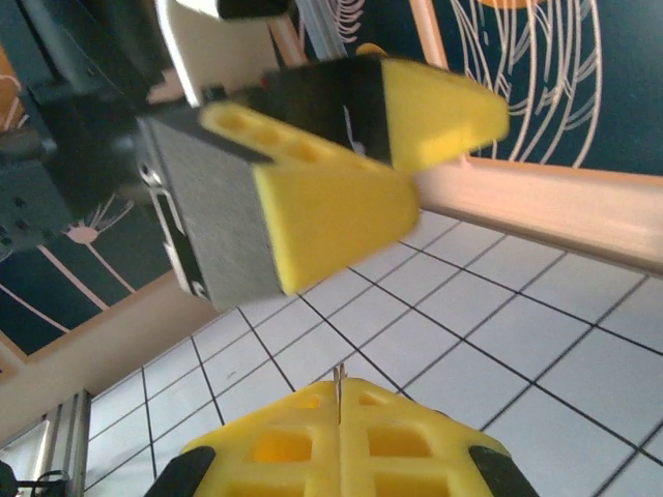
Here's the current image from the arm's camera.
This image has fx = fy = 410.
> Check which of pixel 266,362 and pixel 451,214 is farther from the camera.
pixel 451,214
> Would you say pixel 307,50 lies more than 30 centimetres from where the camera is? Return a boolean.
true
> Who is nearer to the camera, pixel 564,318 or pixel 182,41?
pixel 182,41
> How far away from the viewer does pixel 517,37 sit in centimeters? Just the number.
47.4
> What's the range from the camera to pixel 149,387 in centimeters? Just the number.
68.3
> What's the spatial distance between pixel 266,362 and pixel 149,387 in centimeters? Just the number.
22.8
